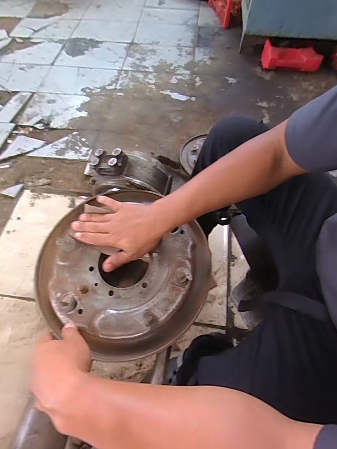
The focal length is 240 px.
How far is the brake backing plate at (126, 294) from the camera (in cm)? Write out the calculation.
Opposite edges: (34, 281), (212, 281)
Real size ≈ 31.8 cm
Size in pixels = 212 - 34 = 178 px
Distance = focal length × real size / size in pixels = 240 × 31.8 / 178 = 42.9 cm
